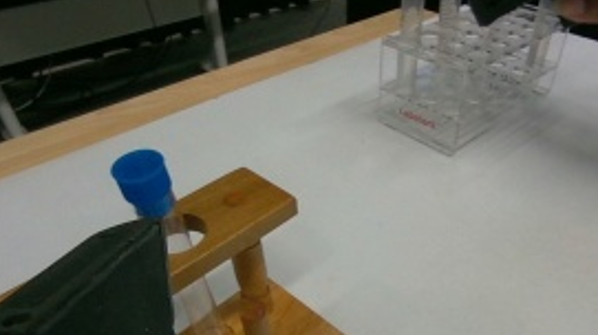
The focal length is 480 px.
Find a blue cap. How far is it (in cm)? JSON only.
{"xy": [140, 170], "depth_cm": 14.9}
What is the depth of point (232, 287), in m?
0.273
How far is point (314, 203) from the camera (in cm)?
33.1
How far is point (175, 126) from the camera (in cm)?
41.0
